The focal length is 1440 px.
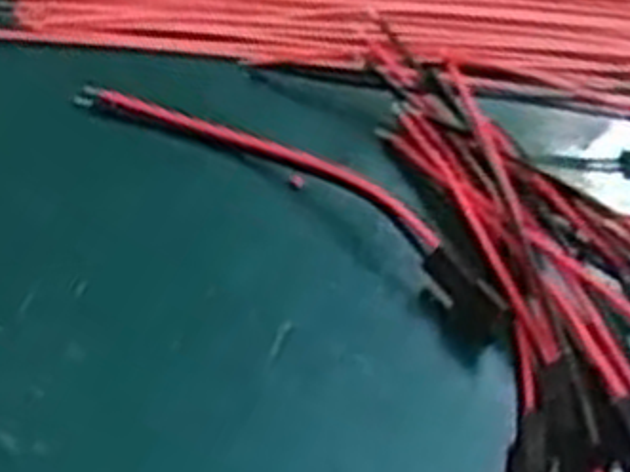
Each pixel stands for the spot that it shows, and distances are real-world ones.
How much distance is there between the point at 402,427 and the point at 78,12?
0.415 feet

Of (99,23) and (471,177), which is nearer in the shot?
(471,177)

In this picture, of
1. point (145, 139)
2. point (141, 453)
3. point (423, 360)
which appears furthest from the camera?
point (145, 139)

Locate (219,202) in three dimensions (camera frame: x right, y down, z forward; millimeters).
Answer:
(-19, -7, 289)

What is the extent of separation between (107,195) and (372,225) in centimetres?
5.3

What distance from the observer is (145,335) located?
259 millimetres

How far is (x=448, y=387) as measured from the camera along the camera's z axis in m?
0.265

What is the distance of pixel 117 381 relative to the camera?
0.826 feet

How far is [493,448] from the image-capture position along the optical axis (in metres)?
0.254

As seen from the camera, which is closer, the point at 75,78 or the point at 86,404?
the point at 86,404

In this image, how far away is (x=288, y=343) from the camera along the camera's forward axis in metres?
0.264

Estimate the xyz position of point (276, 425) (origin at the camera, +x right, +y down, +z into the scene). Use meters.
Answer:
(-0.007, 0.033, 0.251)

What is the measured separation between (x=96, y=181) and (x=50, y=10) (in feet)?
0.167

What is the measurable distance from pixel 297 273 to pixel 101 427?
52mm

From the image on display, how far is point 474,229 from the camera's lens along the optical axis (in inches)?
11.04

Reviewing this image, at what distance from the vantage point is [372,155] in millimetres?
301

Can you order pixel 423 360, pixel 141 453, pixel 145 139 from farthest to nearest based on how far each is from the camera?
1. pixel 145 139
2. pixel 423 360
3. pixel 141 453

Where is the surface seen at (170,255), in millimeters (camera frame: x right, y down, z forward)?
(-28, 4, 275)

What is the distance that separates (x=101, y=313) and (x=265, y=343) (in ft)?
0.100

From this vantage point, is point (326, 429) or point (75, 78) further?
point (75, 78)

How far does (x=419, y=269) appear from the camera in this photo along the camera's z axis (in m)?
0.276

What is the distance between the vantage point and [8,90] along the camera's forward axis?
0.998 ft

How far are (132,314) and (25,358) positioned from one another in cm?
2.2
